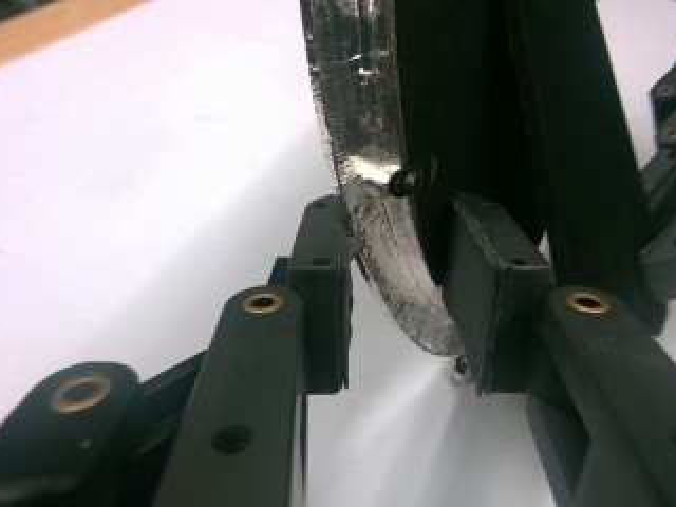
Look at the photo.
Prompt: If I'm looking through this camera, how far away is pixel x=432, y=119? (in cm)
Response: 9.2

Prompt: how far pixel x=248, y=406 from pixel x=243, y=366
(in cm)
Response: 0.7

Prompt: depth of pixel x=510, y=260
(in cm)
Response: 8.0

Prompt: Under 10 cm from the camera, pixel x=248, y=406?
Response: Yes.

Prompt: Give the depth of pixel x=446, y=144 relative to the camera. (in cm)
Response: 9.6

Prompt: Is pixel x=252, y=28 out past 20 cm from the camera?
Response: Yes.

